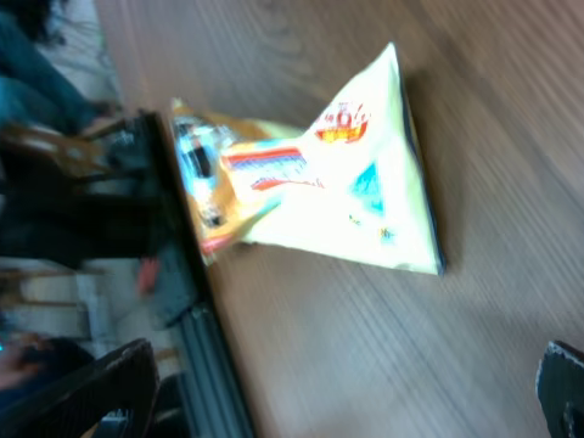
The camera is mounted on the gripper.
Operator: I need to know whether the bag at (x=325, y=183) is less than 8 centimeters from the hand's fingertips. Return a boolean.
Robot: False
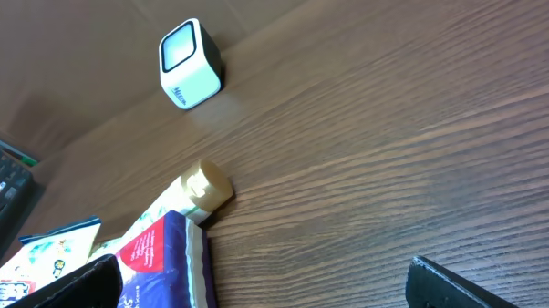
Operator: I need to know whether the white barcode scanner is less than 20 centimeters from the hand's fingertips. Return a boolean.
Robot: False
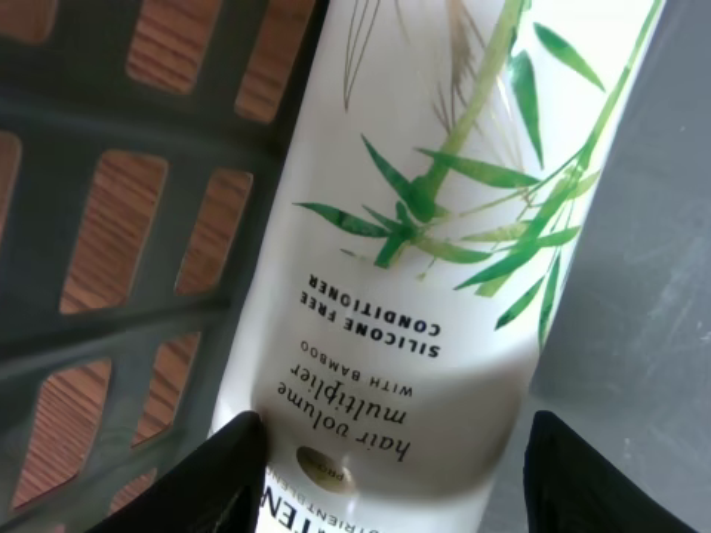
Operator: I need to know whether the conditioner bottle at (x=430, y=267) is less than 6 centimeters from the hand's fingertips. Return a boolean.
Robot: True
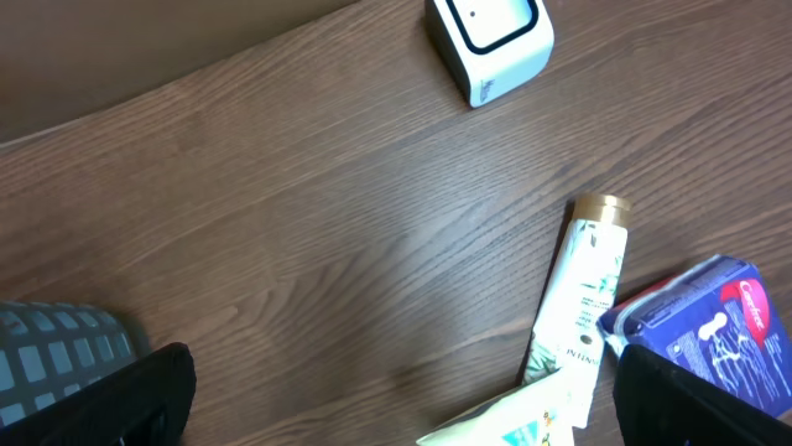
Operator: I need to know whether the gold cap at (x=603, y=209) is less than 58 centimeters from the hand's fingertips. Return a boolean.
Robot: True
